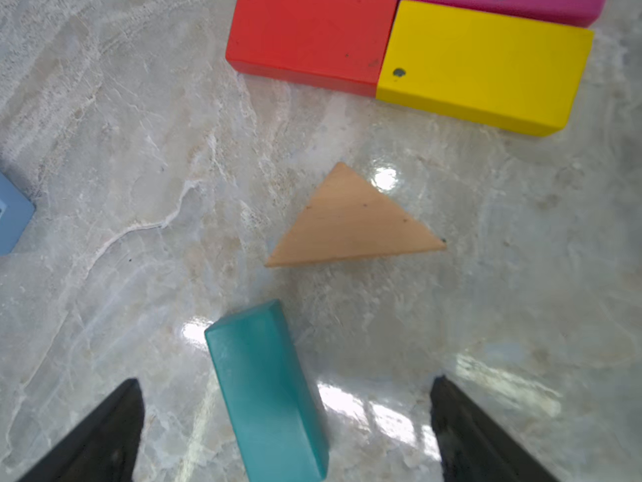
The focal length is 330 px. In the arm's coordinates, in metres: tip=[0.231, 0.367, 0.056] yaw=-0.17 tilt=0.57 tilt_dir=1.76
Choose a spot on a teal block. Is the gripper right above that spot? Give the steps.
Teal block: at (267, 399)
Where the gripper would land: (317, 346)
Gap right in the image ≈ -0.017 m
Gap up in the image ≈ -0.015 m
Image right, in the arm's axes = (cos(yaw), sin(yaw)) = (cos(-0.17), sin(-0.17)) = (0.986, -0.169)
Image up, in the arm's axes = (-sin(yaw), cos(yaw)) = (0.169, 0.986)
Move = gap right * image right + gap up * image up = -0.017 * (0.986, -0.169) + (-0.015) * (0.169, 0.986) = (-0.019, -0.012) m
Goal = tip + move = (0.231, 0.367) + (-0.019, -0.012) = (0.212, 0.355) m
Length of the move = sqrt((-0.019)^2 + (-0.012)^2) = 0.022 m
Lined up (within 0.02 m)? 0.022 >= 0.02, so no
